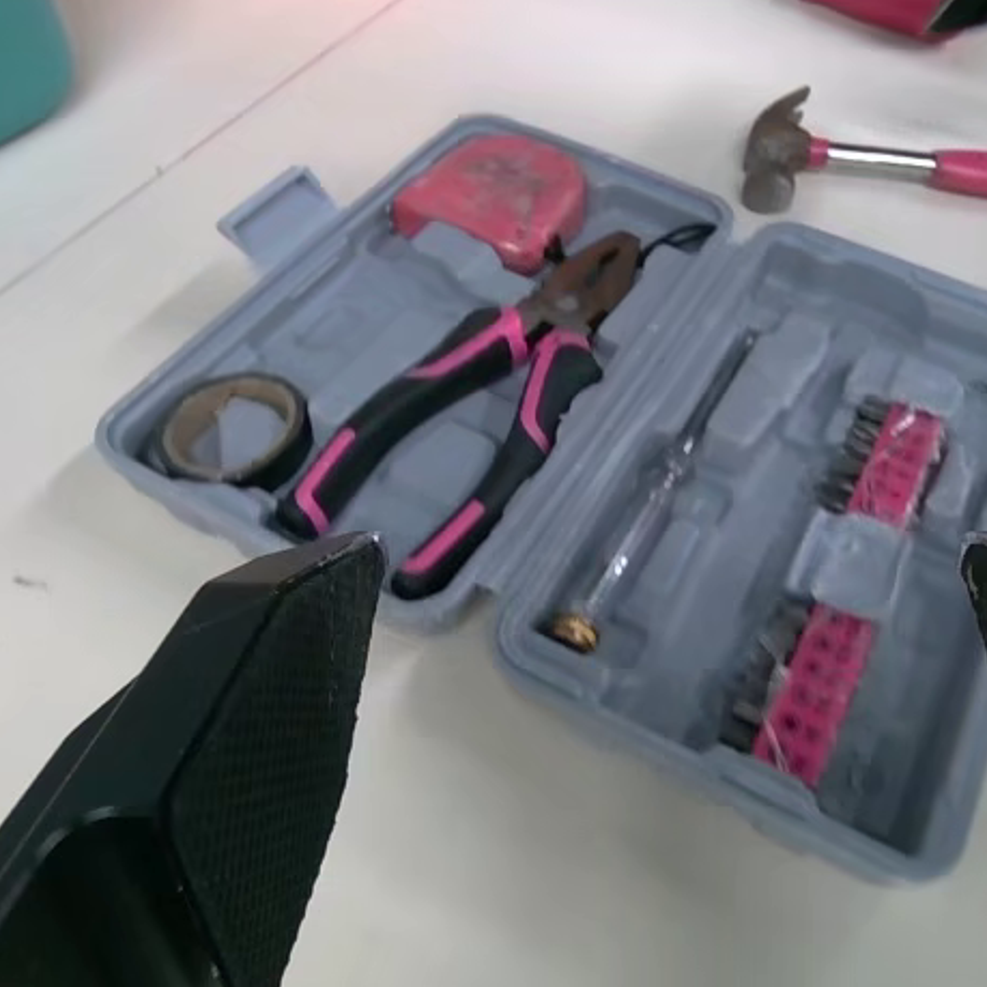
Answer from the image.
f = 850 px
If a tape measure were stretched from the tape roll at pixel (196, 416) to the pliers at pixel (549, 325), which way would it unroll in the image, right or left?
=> right
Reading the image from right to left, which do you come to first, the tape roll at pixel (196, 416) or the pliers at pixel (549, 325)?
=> the pliers
